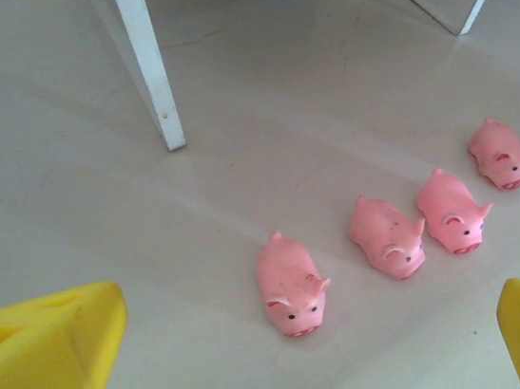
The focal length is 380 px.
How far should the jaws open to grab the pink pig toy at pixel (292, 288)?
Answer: 0.031 m.
